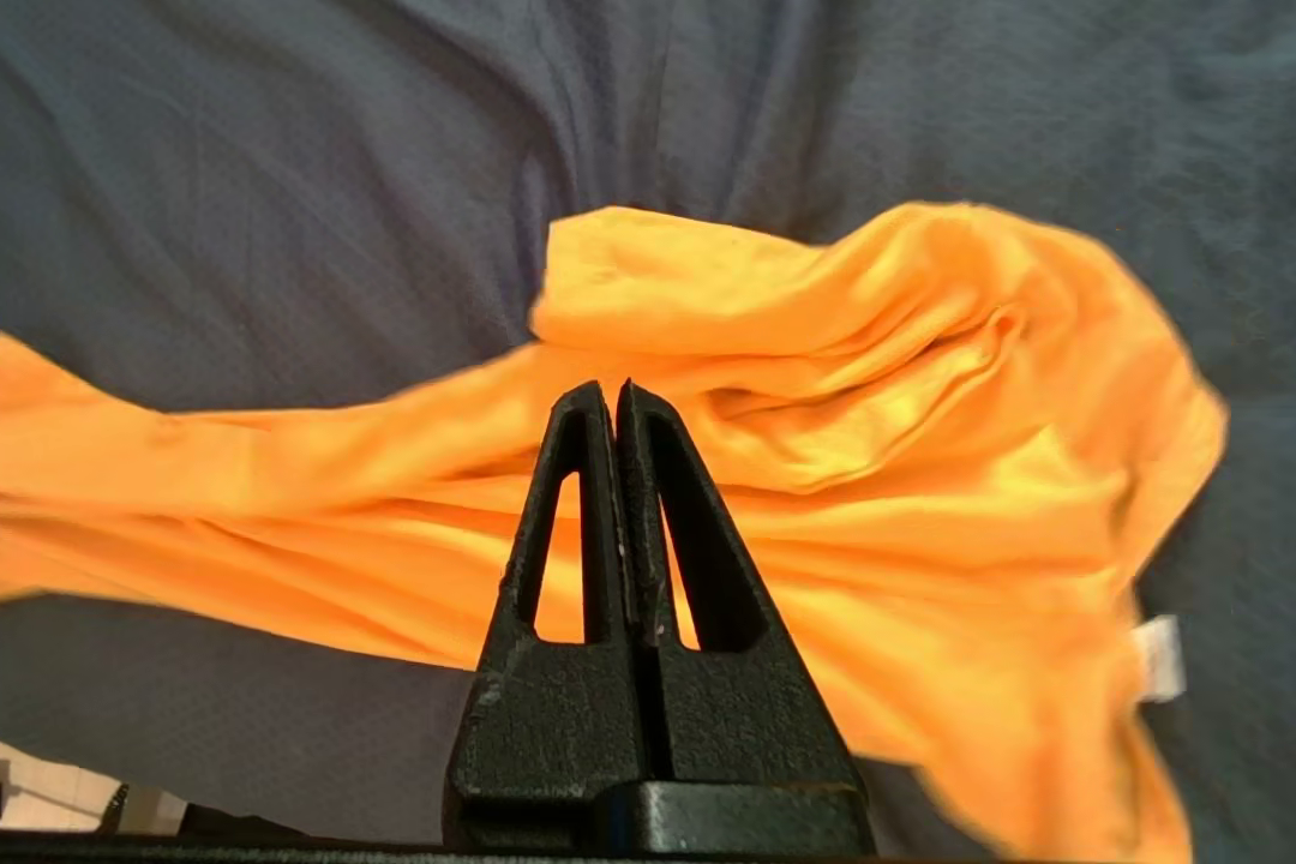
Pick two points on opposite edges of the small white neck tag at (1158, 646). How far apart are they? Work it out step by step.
Actual span ≈ 2.9 cm
Endpoints: (1155, 616), (1164, 702)
Apparent span = √((1164 − 1155)² + (702 − 616)²) = 86 px
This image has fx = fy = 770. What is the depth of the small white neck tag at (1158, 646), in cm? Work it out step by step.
Distance from the camera = focal length × actual span ÷ apparent span = 770 × 2.9 ÷ 86 = 26.0 cm
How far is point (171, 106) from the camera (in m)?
0.380
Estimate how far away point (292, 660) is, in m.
0.343
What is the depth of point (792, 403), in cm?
26.6
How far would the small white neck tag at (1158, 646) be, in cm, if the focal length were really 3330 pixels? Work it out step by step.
Distance from the camera = focal length × actual span ÷ apparent span = 3330 × 2.9 ÷ 86 = 112.3 cm
